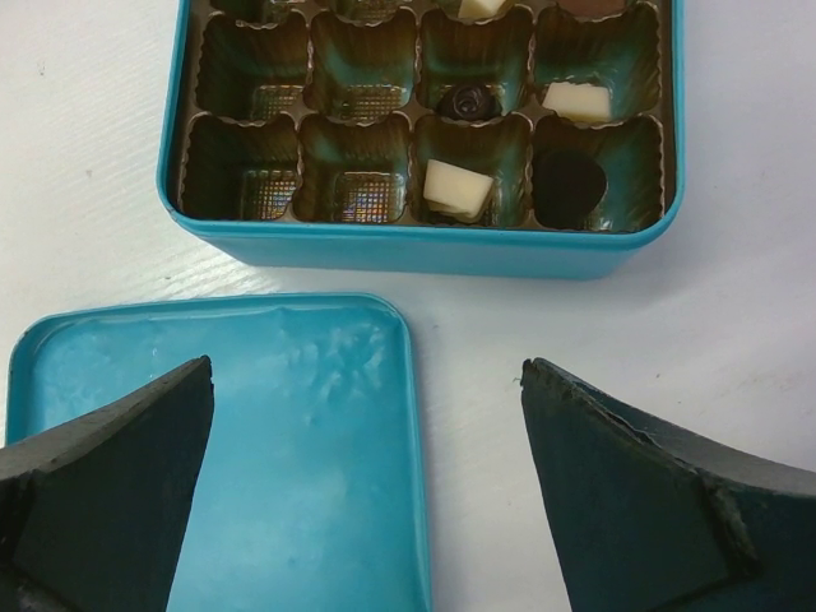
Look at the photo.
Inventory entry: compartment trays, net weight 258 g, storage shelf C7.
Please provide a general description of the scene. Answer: An open blue box rests on a white surface, with a brown divided insert holding a few pale and dark pieces while several compartments are empty. A matching blue lid lies nearby at the lower left. The dark fingers of a gripper extend into view from the bottom corners.
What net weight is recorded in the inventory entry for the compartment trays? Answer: The recorded net weight is 258 g.
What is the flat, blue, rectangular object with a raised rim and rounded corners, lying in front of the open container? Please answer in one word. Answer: Lid
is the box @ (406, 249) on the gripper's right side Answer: Yes.
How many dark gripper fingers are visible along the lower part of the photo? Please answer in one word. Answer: Two
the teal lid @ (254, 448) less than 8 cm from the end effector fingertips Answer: No.
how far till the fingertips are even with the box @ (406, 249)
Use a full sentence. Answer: The approach depth from the fingertips to the box @ (406, 249) is about 6.1 cm.
